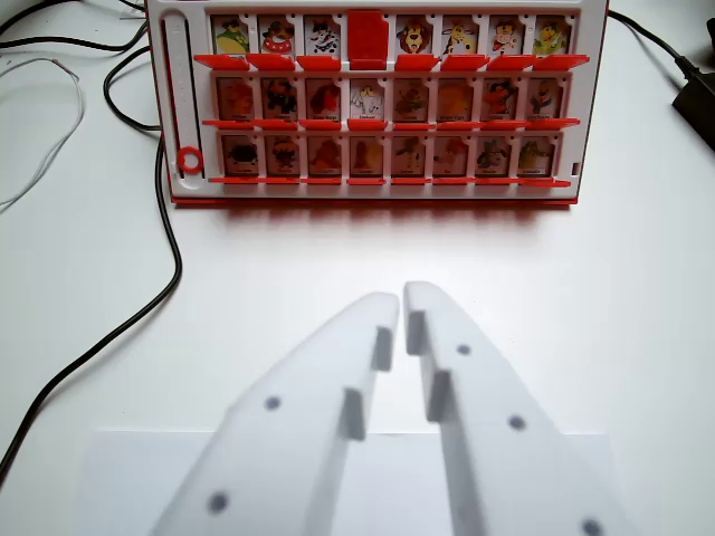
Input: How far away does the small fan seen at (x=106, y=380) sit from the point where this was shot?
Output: no small fan in view
